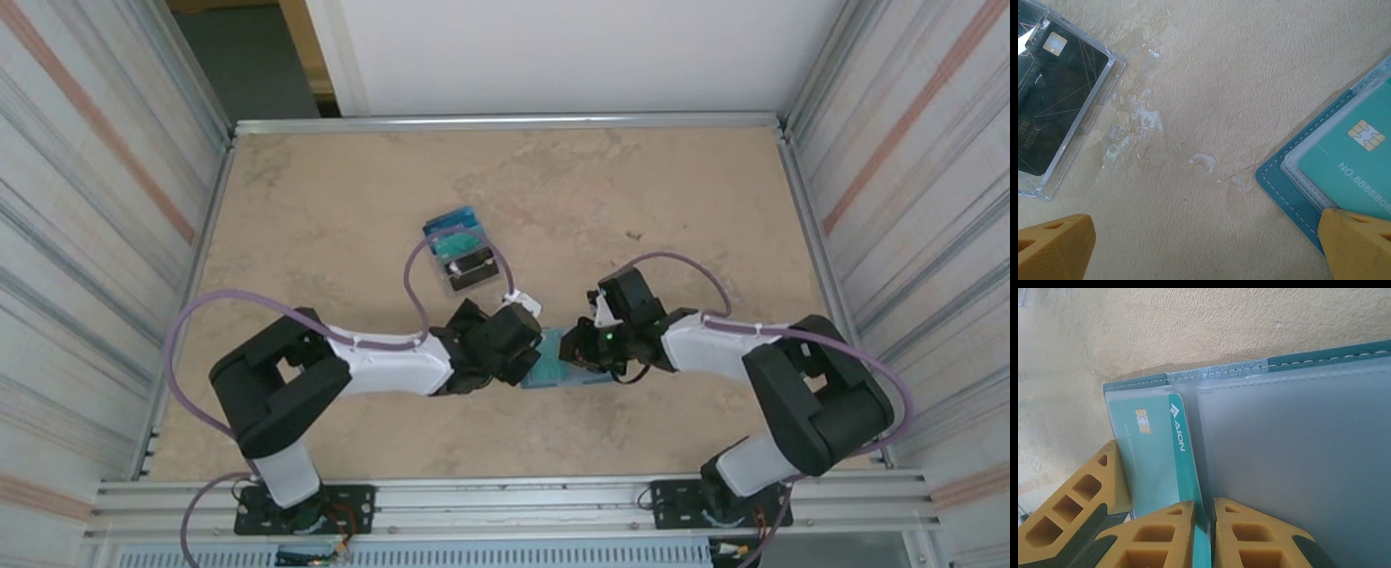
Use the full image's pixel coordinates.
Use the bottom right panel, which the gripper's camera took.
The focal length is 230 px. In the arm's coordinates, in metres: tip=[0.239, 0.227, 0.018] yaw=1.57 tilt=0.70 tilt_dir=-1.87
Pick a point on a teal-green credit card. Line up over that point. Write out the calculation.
Teal-green credit card: pixel (1155, 457)
Going straight down, the gripper lands at: (1204, 509)
Error right in the image ≈ -0.029 m
Error up in the image ≈ 0.015 m
Image right, in the arm's axes = (cos(yaw), sin(yaw)) = (cos(1.57), sin(1.57)) = (0.001, 1.000)
Image up, in the arm's axes = (-sin(yaw), cos(yaw)) = (-1.000, 0.001)
Move = error right × image right + error up × image up = -0.029 × (0.001, 1.000) + 0.015 × (-1.000, 0.001) = (-0.015, -0.029) m
Goal = tip + move = (0.239, 0.227) + (-0.015, -0.029) = (0.224, 0.198) m
Distance to move = √((-0.015)² + (-0.029)²) = 0.033 m
Already lined up (within 0.02 m)? 0.033 ≥ 0.02, so no
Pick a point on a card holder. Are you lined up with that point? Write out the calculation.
Card holder: pixel (1297, 463)
Going straight down, the gripper lands at: (1204, 509)
Error right in the image ≈ 0.033 m
Error up in the image ≈ 0.028 m
Image right, in the arm's axes = (cos(yaw), sin(yaw)) = (cos(1.57), sin(1.57)) = (0.001, 1.000)
Image up, in the arm's axes = (-sin(yaw), cos(yaw)) = (-1.000, 0.001)
Move = error right × image right + error up × image up = 0.033 × (0.001, 1.000) + 0.028 × (-1.000, 0.001) = (-0.028, 0.033) m
Goal = tip + move = (0.239, 0.227) + (-0.028, 0.033) = (0.211, 0.260) m
Distance to move = √((-0.028)² + 0.033²) = 0.043 m
Lined up (within 0.02 m)? 0.043 ≥ 0.02, so no
